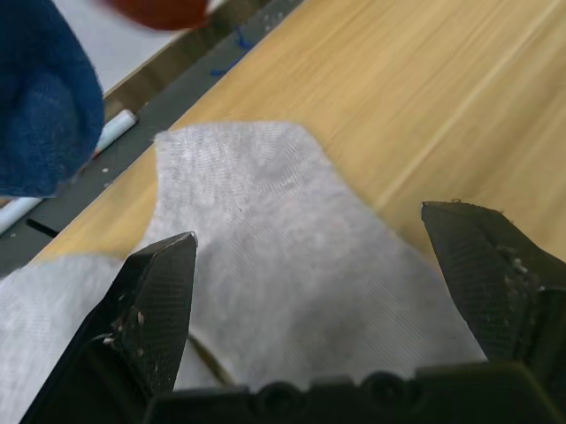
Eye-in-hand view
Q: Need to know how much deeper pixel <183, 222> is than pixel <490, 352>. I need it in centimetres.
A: 6.2 centimetres
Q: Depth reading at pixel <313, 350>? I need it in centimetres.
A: 11.3 centimetres
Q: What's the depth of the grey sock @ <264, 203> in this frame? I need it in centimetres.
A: 13.9 centimetres
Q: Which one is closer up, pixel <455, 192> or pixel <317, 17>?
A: pixel <455, 192>
